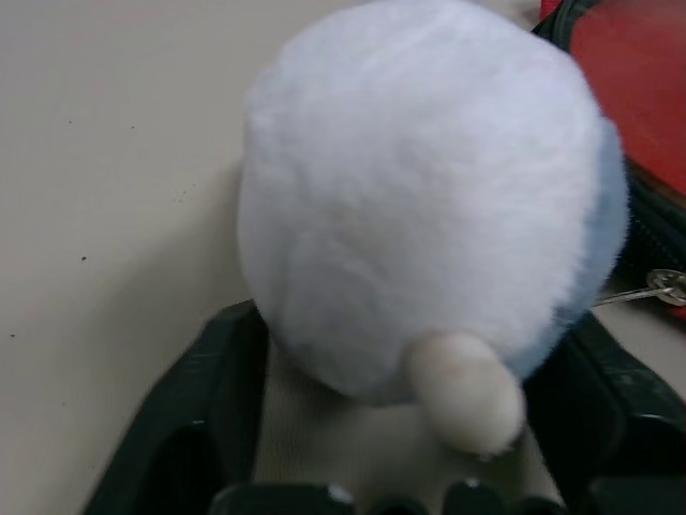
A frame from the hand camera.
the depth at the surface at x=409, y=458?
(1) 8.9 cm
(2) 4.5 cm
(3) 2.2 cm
(1)

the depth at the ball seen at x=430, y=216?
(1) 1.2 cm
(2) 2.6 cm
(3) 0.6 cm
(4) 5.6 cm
(4)

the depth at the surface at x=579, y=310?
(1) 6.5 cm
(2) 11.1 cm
(1)

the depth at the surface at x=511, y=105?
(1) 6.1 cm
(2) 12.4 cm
(1)

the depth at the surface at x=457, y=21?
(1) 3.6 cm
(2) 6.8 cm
(2)

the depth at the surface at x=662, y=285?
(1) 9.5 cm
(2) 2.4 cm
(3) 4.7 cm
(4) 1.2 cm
(1)

